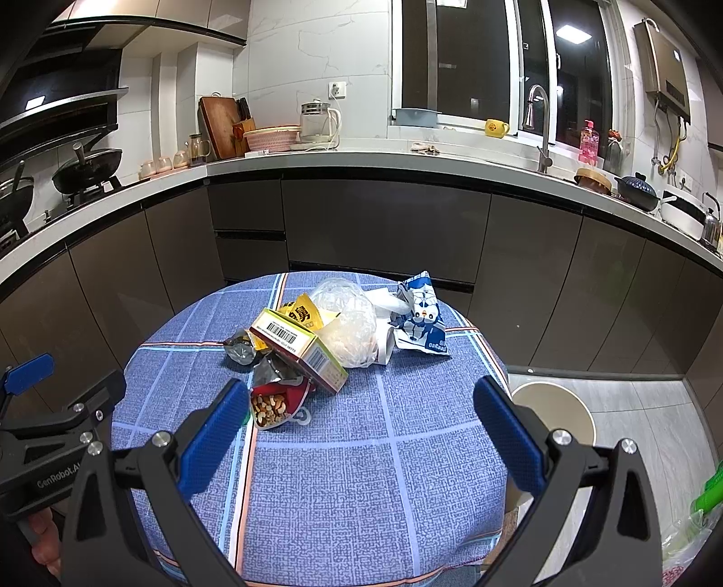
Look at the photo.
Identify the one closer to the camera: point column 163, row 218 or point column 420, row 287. Point column 420, row 287.
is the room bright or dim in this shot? bright and evenly lit
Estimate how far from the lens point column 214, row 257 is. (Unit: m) ~1.070 meters.
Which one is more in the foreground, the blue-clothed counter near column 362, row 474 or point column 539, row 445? Point column 539, row 445.
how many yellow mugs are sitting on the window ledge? there is one yellow mug on the ledge.
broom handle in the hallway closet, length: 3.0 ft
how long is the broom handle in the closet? 3.0 ft
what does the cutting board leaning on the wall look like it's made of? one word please wood
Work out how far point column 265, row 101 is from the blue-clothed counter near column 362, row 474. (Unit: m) ~1.702 meters.
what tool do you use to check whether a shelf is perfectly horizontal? a spirit level
